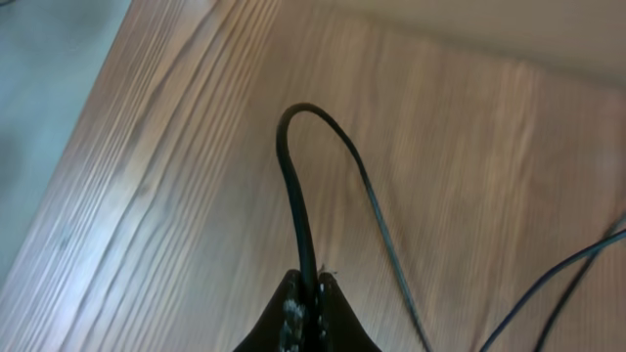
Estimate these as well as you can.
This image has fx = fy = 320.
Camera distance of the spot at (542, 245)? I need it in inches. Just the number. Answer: 11.9
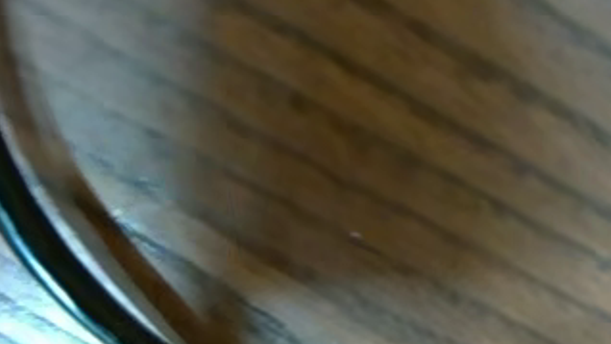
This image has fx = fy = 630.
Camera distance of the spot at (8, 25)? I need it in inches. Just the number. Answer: 2.7
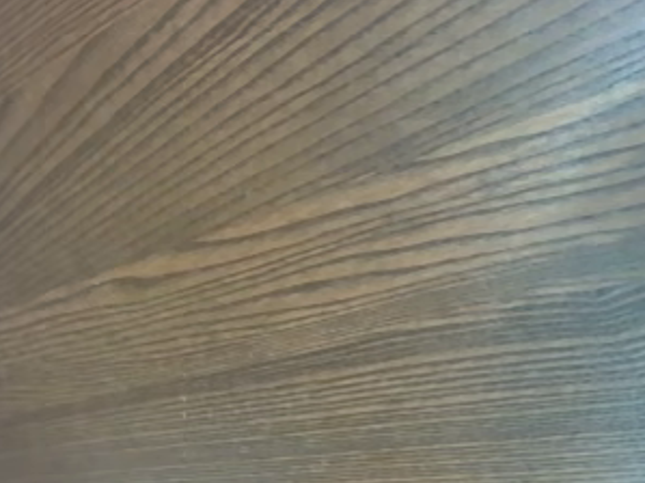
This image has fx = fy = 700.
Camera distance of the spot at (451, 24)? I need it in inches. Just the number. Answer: 11.1
